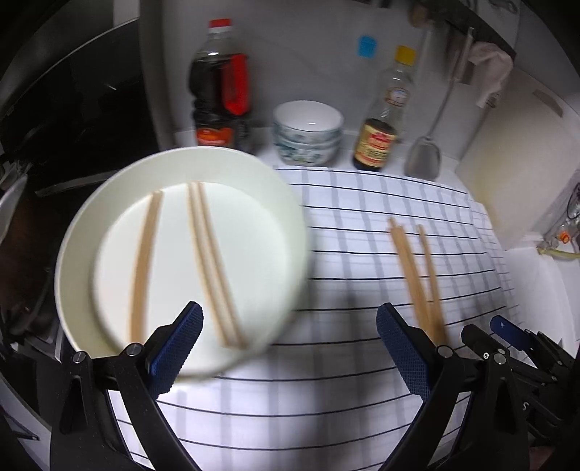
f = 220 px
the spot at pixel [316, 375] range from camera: 0.199 meters
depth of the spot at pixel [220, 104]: 0.276 meters
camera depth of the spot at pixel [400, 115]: 0.307 meters
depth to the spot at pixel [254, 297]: 0.221 meters
